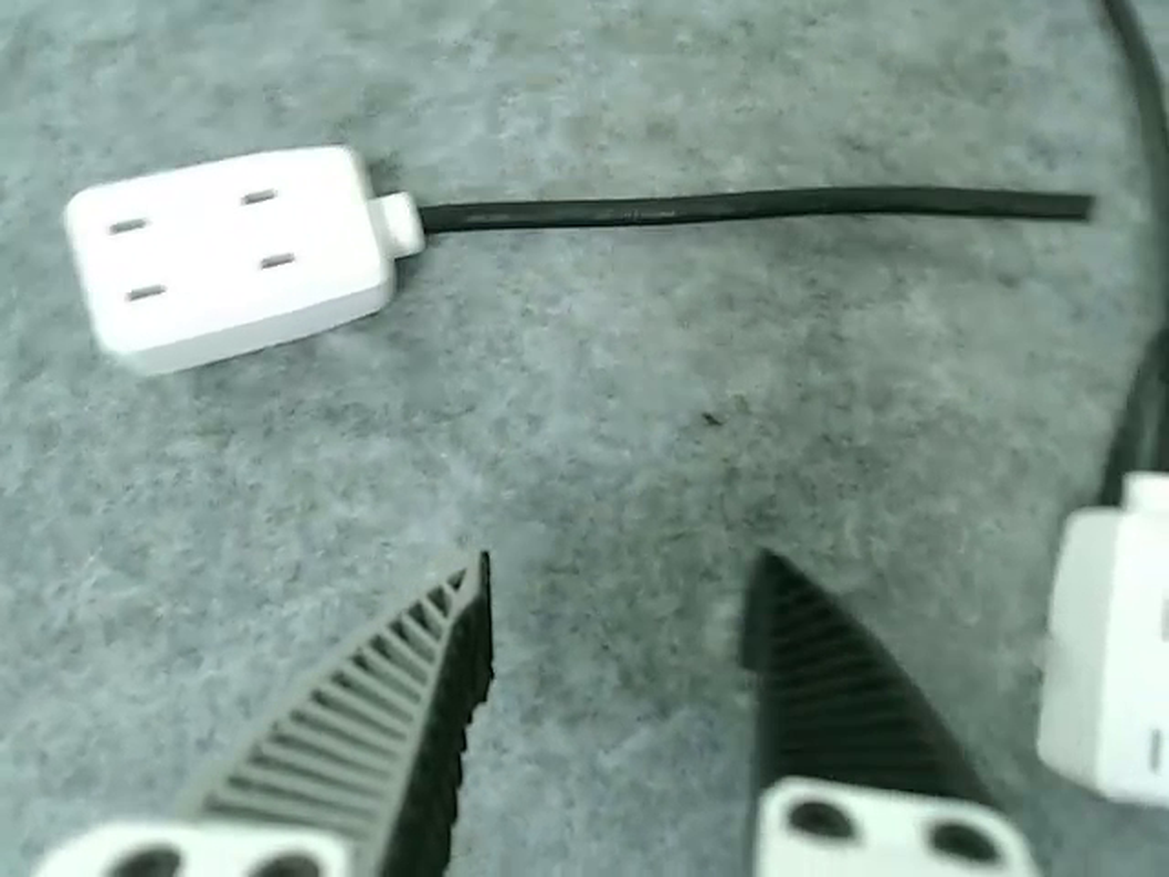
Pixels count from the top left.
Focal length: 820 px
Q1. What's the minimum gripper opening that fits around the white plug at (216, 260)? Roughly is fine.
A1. roughly 0.03 metres

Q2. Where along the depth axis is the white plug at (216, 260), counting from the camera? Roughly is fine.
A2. roughly 0.14 metres

